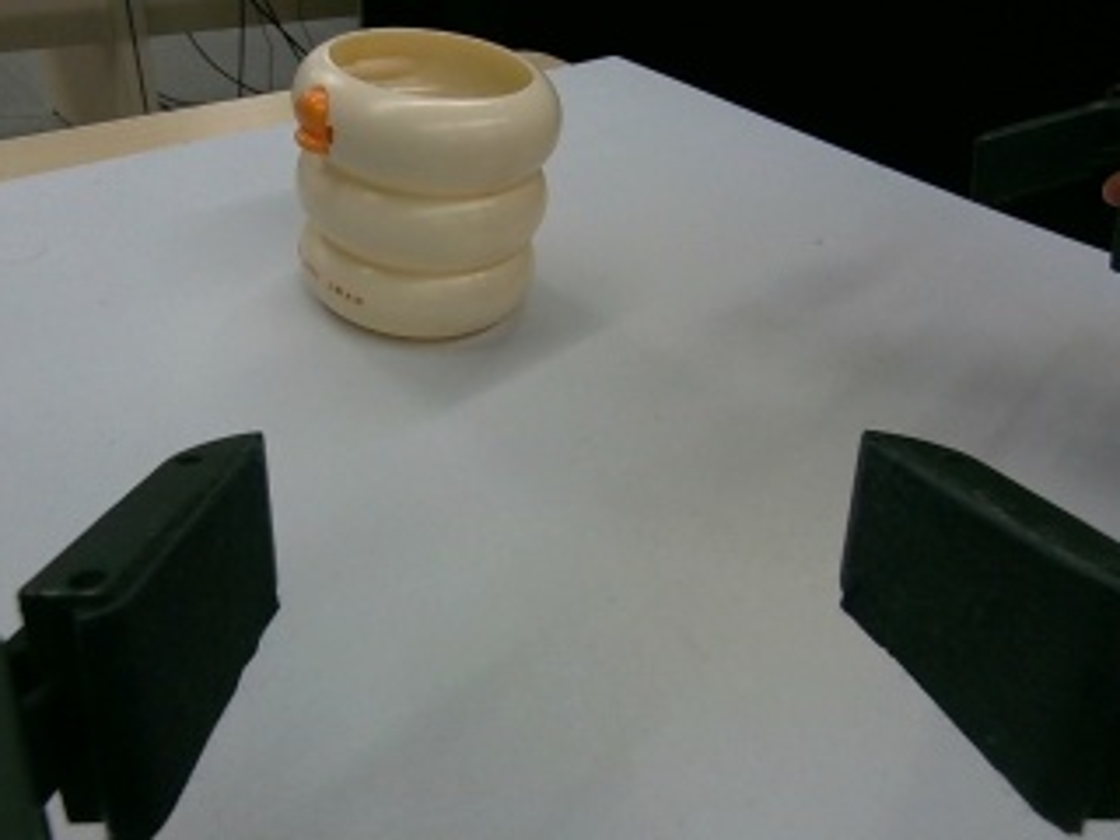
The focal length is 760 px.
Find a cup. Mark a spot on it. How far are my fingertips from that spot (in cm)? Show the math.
Where the fingertips would meet: pixel (565, 470), depth: about 11.4 cm
Cup: pixel (425, 173), depth: about 26.7 cm
Forward = object depth - fingertip depth = 26.7 - 11.4 = 15.3 cm
Right of the fingertips: about -3.6 cm
Down from the fingertips: about -9.5 cm
Total distance = sqrt(forward^2 + right^2 + down^2) = sqrt(15.3^2 + (-3.6)^2 + (-9.5)^2) = 18.4 cm
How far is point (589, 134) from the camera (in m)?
0.520
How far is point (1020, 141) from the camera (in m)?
0.265
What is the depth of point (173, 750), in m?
0.071
